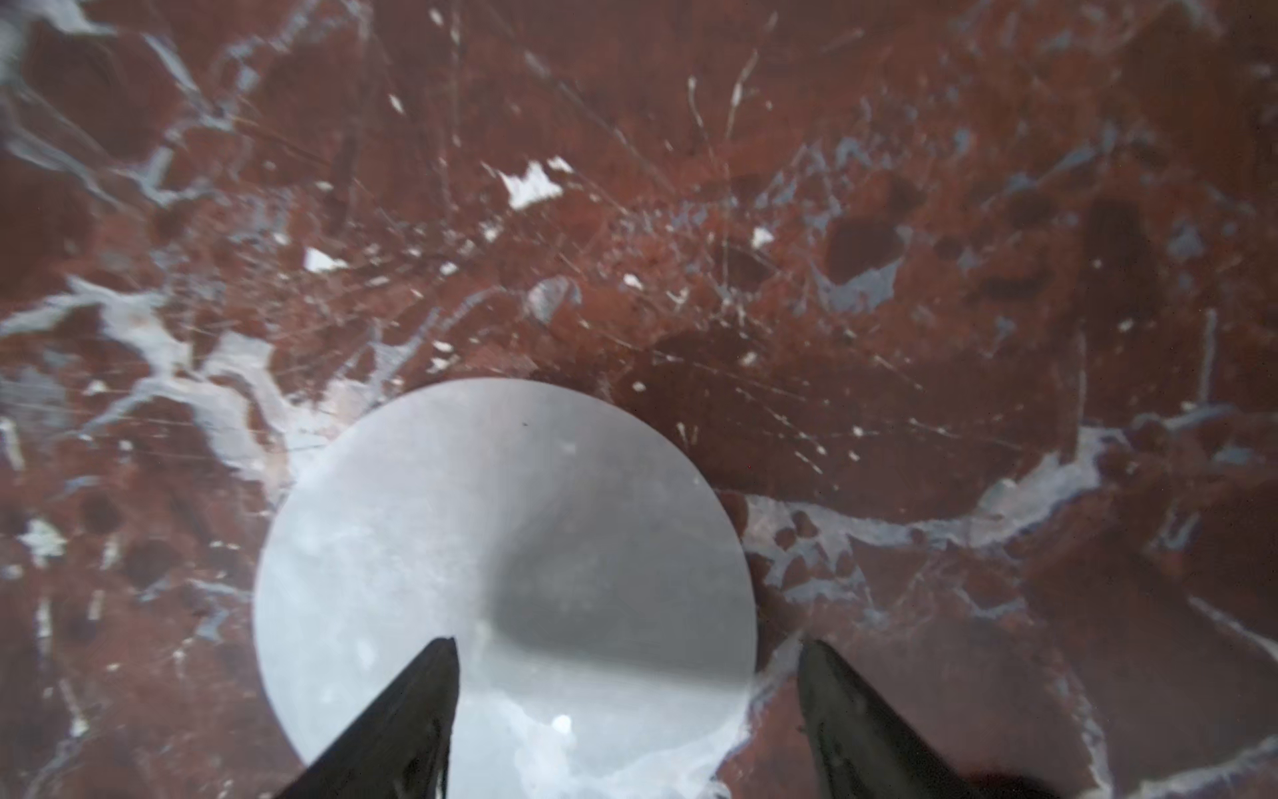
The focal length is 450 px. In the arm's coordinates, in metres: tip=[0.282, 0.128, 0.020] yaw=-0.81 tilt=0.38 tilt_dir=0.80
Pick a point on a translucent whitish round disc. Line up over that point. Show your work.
Translucent whitish round disc: at (484, 540)
Spot straight below the gripper: (628, 620)
Gap right in the picture ~ -0.034 m
Gap up in the picture ~ 0.019 m
Picture right, in the arm's axes = (cos(yaw), sin(yaw)) = (cos(-0.81), sin(-0.81)) = (0.689, -0.724)
Picture up, in the arm's axes = (-sin(yaw), cos(yaw)) = (0.724, 0.689)
Move = gap right * picture right + gap up * picture up = -0.034 * (0.689, -0.724) + 0.019 * (0.724, 0.689) = (-0.010, 0.038) m
Target = tip + move = (0.282, 0.128) + (-0.010, 0.038) = (0.272, 0.166) m
Distance to move = sqrt((-0.010)**2 + 0.038**2) = 0.039 m
Lined up before moving (within 0.02 m)? 0.039 >= 0.02, so no
